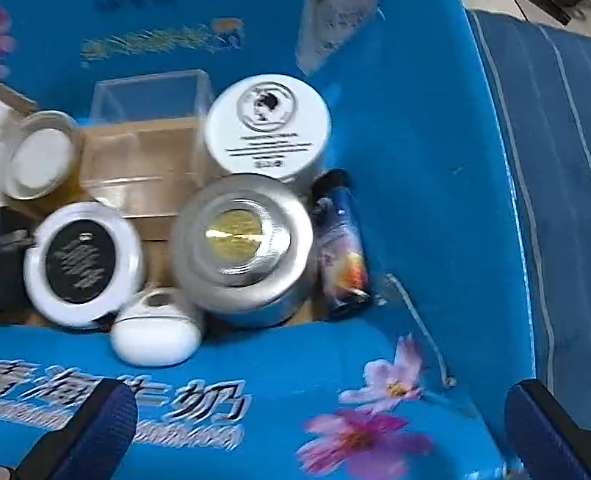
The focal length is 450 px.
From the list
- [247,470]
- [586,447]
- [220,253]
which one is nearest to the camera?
[586,447]

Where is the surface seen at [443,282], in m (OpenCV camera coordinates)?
(0.061, 0.018, 0.178)

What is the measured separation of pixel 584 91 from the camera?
30.2cm

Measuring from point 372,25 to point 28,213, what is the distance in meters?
0.243

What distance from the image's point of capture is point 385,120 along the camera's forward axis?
229 millimetres

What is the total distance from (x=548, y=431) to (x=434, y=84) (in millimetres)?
161

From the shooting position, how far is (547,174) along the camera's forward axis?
0.911ft

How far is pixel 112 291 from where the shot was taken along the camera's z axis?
0.231 metres

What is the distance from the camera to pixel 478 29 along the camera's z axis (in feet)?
1.045

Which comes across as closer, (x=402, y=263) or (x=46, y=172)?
(x=402, y=263)

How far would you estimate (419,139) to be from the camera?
0.202 metres

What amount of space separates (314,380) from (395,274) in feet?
0.205

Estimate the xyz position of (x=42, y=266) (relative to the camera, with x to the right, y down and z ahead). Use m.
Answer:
(-0.148, 0.014, 0.233)

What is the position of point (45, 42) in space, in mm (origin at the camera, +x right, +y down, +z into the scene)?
(-163, -128, 238)

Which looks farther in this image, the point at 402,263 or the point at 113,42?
the point at 113,42

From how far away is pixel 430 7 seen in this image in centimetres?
19.7

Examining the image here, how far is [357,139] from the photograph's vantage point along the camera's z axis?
25.2 centimetres

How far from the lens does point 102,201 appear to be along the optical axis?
0.903 ft

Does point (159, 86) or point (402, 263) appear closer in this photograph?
point (402, 263)

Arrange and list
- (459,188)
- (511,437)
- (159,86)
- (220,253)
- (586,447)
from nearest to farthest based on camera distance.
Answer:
1. (586,447)
2. (511,437)
3. (459,188)
4. (220,253)
5. (159,86)

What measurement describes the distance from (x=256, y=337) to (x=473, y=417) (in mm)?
118

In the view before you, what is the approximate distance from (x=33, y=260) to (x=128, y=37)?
0.145m

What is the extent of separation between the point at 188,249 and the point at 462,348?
12.8 cm
